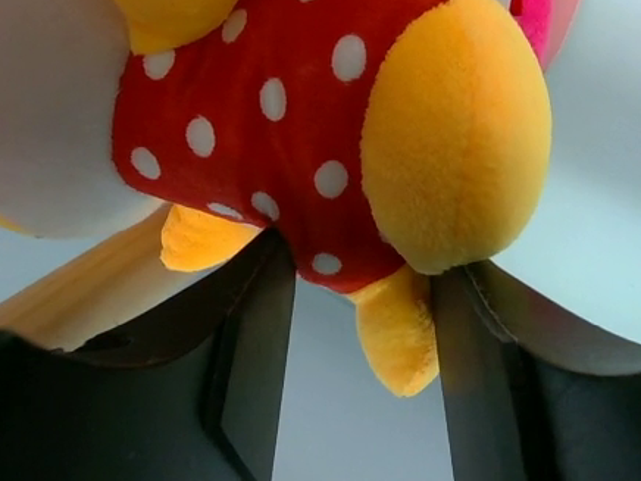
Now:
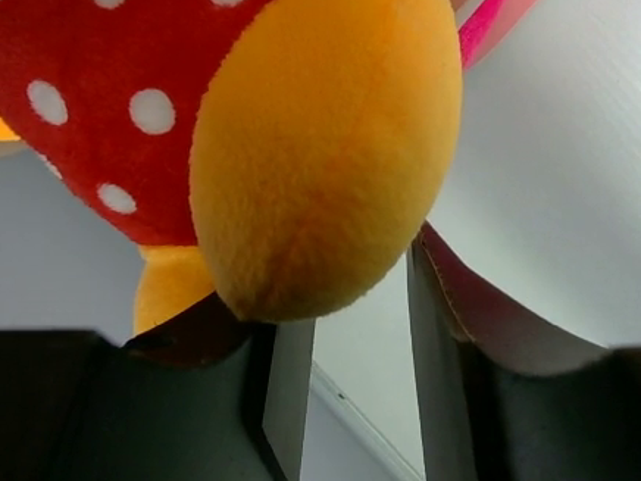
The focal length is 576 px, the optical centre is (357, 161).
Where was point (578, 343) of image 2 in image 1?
on the gripper
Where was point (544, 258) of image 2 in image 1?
out of view
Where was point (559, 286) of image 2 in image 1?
out of view
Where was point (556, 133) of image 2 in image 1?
out of view
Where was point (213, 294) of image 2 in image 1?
on the gripper
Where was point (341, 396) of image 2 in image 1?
hidden
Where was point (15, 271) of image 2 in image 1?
hidden
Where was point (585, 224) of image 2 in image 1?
out of view
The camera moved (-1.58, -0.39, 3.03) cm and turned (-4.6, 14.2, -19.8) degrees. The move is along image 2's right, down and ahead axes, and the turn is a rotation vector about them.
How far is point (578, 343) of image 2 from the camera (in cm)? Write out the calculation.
In image 1: it moves with the camera, so can't triangulate
Depth by eye ≈ 7.2 cm
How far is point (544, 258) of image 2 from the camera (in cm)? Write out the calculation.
In image 1: out of view, so can't triangulate
Depth by eye ≈ 33.4 cm
